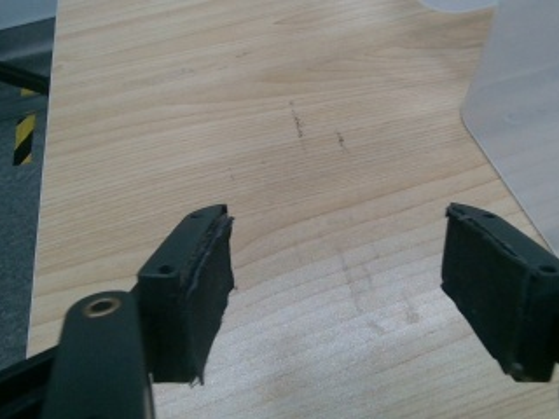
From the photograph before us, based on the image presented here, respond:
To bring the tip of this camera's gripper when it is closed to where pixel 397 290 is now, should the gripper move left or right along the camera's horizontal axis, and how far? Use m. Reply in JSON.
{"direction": "right", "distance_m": 0.038}

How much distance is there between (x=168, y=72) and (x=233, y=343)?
0.607 ft

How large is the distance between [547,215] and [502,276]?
121 millimetres

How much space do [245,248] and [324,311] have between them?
0.161 feet

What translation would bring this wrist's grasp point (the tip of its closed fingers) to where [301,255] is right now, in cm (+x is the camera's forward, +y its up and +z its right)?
(7.0, -1.5, -0.5)

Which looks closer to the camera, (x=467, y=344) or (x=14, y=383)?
(x=14, y=383)

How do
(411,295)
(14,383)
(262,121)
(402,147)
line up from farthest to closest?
1. (262,121)
2. (402,147)
3. (411,295)
4. (14,383)

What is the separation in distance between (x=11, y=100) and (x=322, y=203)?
133.2cm

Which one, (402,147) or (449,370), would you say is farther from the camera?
(402,147)

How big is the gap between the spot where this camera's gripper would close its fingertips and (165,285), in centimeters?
5.7

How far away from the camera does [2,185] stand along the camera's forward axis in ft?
3.359

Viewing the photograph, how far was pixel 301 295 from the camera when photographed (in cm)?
17.3

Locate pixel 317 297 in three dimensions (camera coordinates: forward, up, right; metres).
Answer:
(0.172, -0.040, 0.017)

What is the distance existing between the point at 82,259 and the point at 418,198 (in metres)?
0.173

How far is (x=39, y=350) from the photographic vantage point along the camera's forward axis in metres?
0.176

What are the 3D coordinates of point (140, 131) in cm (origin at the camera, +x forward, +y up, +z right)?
(23.5, 4.7, -8.4)

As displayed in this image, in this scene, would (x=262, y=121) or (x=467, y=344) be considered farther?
(x=262, y=121)

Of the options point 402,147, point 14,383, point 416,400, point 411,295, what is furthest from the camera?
point 402,147

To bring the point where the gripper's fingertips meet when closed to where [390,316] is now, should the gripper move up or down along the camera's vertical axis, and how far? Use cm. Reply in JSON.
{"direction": "down", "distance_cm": 4.0}

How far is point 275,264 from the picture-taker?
0.182 m

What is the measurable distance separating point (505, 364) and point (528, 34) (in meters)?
0.139

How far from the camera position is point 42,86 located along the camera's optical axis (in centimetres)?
111.7

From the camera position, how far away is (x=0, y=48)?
1282 millimetres

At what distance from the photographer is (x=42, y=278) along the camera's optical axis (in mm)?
193

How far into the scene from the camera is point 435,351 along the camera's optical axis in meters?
0.153

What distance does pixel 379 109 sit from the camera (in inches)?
8.74

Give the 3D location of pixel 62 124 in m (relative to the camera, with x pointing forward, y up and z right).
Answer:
(0.245, 0.054, -0.137)
